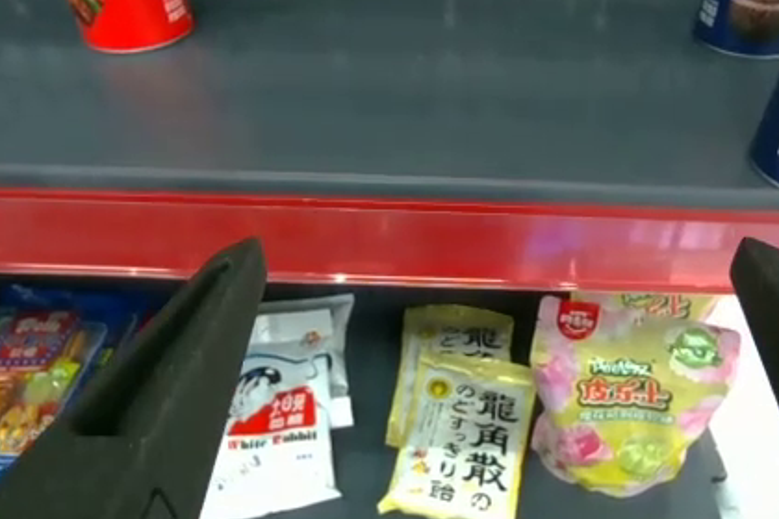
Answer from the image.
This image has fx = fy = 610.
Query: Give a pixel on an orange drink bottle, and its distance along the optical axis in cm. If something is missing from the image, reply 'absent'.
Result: absent
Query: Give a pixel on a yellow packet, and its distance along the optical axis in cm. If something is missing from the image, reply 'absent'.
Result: x=460, y=417, 64 centimeters
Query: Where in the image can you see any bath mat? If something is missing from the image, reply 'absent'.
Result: absent
